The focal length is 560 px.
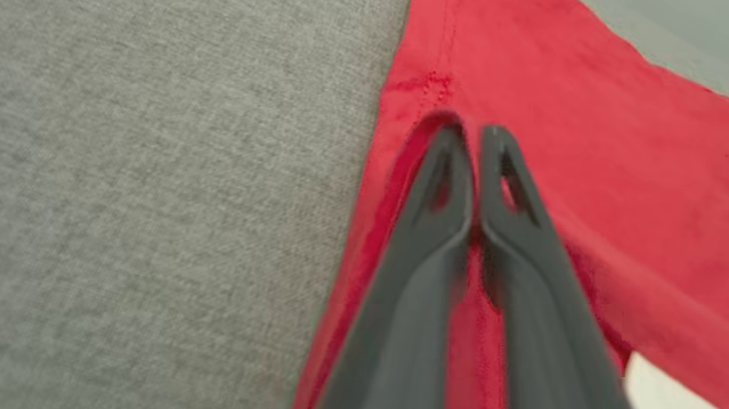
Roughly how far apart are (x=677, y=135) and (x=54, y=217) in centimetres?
20.5

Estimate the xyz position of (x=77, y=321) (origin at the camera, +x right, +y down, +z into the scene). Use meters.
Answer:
(-0.049, 0.020, 0.108)

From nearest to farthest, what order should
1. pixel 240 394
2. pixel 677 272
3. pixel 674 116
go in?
pixel 240 394, pixel 677 272, pixel 674 116

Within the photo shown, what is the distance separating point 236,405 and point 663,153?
0.17 meters

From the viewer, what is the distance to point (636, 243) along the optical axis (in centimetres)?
16.4

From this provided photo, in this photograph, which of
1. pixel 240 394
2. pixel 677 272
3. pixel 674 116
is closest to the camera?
pixel 240 394

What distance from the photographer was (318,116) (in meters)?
0.15

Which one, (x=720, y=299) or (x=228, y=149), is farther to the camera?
(x=720, y=299)

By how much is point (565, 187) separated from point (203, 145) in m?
0.10

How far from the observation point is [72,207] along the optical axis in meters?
0.12

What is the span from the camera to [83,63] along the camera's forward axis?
5.20 inches

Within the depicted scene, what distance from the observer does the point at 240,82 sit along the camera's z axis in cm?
14.4

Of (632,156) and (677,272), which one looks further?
(632,156)

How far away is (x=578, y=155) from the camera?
17.6cm

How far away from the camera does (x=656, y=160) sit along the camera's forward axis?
0.19m

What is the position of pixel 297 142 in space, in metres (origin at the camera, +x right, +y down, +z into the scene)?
(-0.016, -0.016, 0.141)

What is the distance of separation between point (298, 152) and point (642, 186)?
0.12 metres

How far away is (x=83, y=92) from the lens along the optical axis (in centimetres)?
12.8

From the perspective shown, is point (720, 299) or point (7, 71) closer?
point (7, 71)

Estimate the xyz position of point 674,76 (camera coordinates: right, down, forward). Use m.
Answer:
(0.141, -0.057, 0.230)

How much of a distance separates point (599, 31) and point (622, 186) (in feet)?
0.26

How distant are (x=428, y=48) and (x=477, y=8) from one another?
4.2 centimetres

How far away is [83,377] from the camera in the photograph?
0.10m
